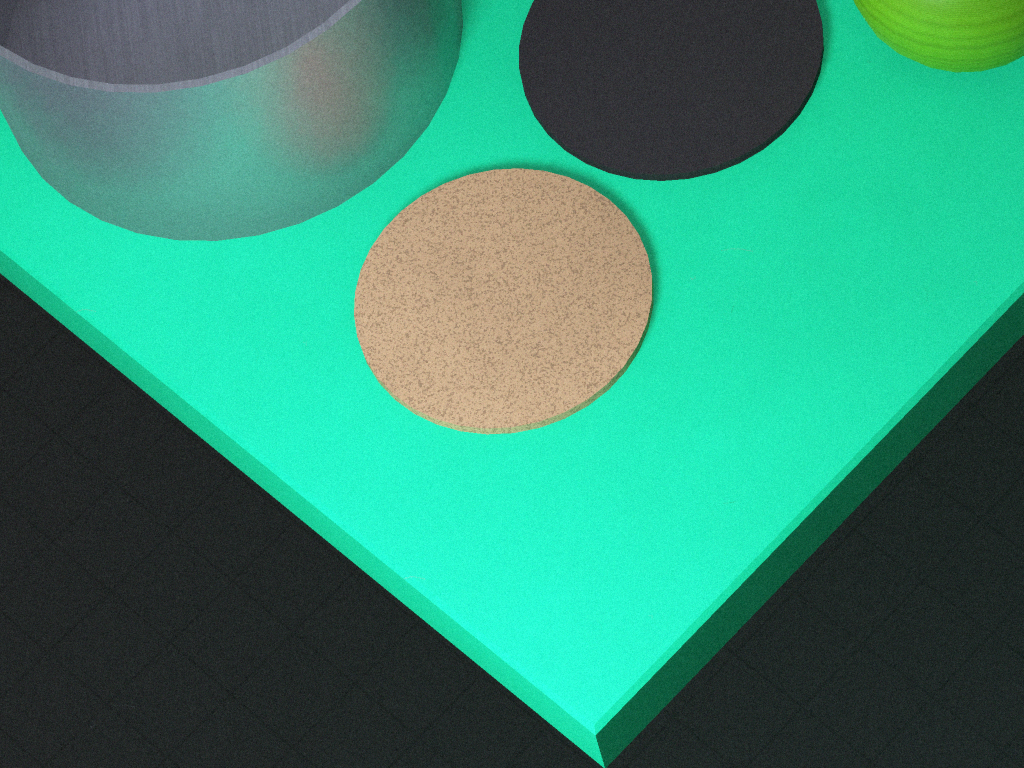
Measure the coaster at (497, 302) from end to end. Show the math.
True span: about 9.9 cm
Endpoints: (356, 330), (650, 272)
Apparent span = sqrt((650 - 356)^2 + (330 - 272)^2) = 300 px
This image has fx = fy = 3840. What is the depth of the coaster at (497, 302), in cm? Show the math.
Distance = focal length * true span / apparent span = 3840 * 9.9 / 300 = 126.7 cm
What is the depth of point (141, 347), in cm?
128.6
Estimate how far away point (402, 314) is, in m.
1.274
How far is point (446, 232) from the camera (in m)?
1.287
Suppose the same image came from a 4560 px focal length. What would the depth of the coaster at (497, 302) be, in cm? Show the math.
Distance = focal length * true span / apparent span = 4560 * 9.9 / 300 = 150.5 cm
